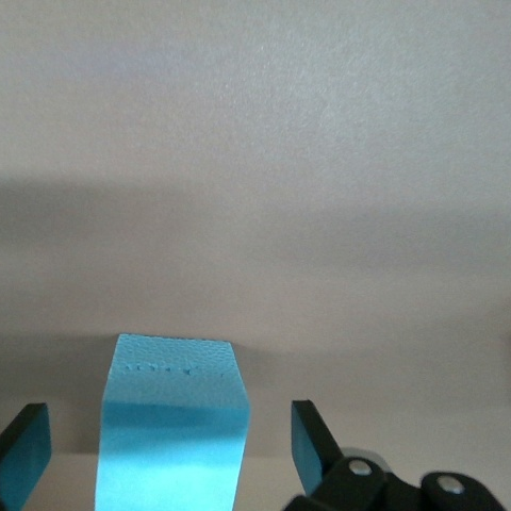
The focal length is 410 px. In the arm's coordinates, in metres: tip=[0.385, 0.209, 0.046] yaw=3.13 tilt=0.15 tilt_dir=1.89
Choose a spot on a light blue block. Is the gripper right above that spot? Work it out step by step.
Light blue block: pixel (176, 414)
Spot straight below the gripper: (171, 407)
Gap right in the image ≈ 0.002 m
Gap up in the image ≈ 0.001 m
Image right, in the arm's axes = (cos(yaw), sin(yaw)) = (cos(3.13), sin(3.13)) = (-1.000, 0.012)
Image up, in the arm's axes = (-sin(yaw), cos(yaw)) = (-0.012, -1.000)
Move = gap right · image right + gap up · image up = 0.002 · (-1.000, 0.012) + 0.001 · (-0.012, -1.000) = (-0.002, -0.001) m
Target = tip + move = (0.385, 0.209) + (-0.002, -0.001) = (0.383, 0.208) m
Distance to move = √((-0.002)² + (-0.001)²) = 0.002 m
Lined up (within 0.02 m)? 0.002 < 0.02, so yes
